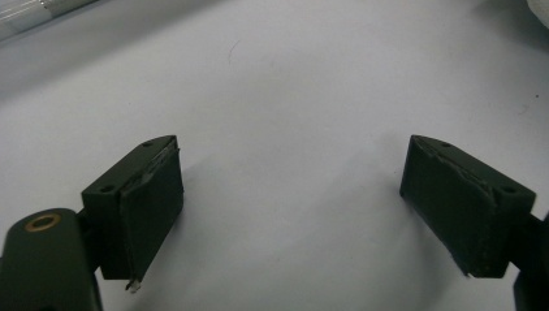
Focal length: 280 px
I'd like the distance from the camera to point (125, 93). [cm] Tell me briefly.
The range from the camera to point (125, 93) is 12.3 cm.
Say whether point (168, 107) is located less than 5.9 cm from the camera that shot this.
no
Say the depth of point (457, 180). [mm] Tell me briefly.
Looking through the camera, point (457, 180) is about 69 mm away.
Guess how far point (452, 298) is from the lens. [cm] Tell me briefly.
The distance between the lens and point (452, 298) is 8.9 cm.
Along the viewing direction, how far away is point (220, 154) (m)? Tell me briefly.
Seen from the camera, point (220, 154) lies at a depth of 0.111 m.
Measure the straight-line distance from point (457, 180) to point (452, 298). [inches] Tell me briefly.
From point (457, 180) to point (452, 298) it is 1.8 in.
